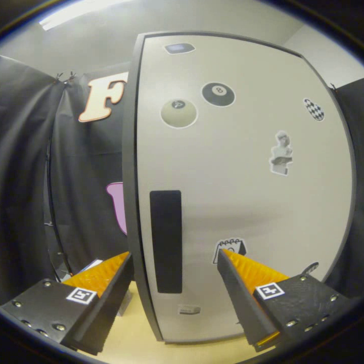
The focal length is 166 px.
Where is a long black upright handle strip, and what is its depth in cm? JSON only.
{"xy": [166, 242], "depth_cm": 18.6}
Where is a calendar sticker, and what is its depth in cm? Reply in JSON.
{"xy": [231, 245], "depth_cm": 18.4}
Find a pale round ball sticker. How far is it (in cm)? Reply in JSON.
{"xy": [179, 113], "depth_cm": 17.7}
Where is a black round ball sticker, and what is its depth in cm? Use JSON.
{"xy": [218, 94], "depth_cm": 17.4}
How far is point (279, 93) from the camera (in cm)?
16.9
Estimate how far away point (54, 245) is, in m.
0.647
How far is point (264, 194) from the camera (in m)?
0.180
